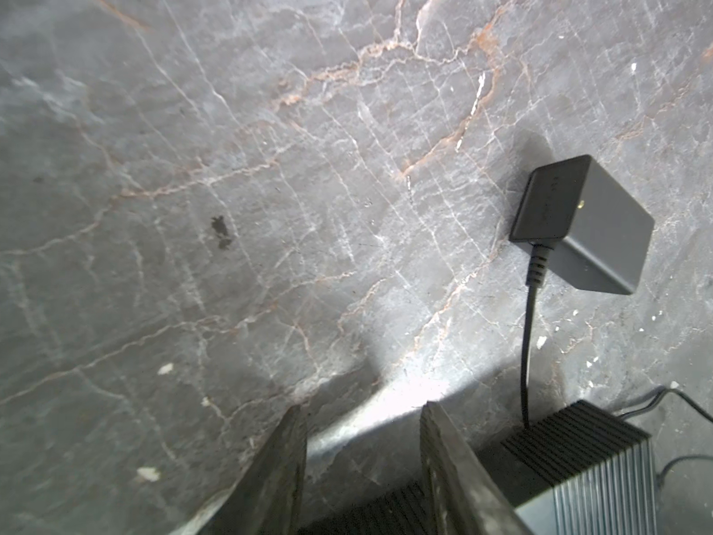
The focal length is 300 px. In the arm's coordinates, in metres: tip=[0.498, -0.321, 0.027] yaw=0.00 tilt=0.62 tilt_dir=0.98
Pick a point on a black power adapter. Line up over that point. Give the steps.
Black power adapter: pixel (583, 227)
Spot straight below the gripper: (349, 411)
Offset right in the image ≈ 0.080 m
Offset up in the image ≈ 0.060 m
Image right, in the arm's axes = (cos(yaw), sin(yaw)) = (cos(0.00), sin(0.00)) = (1.000, 0.000)
Image up, in the arm's axes = (-sin(yaw), cos(yaw)) = (0.000, 1.000)
Move = offset right × image right + offset up × image up = 0.080 × (1.000, 0.000) + 0.060 × (0.000, 1.000) = (0.080, 0.060) m
New position = tip + move = (0.498, -0.321) + (0.080, 0.060) = (0.578, -0.261) m
Length of the move = √(0.080² + 0.060²) = 0.100 m
Lined up before the move (within 0.02 m)? 0.100 ≥ 0.02, so no
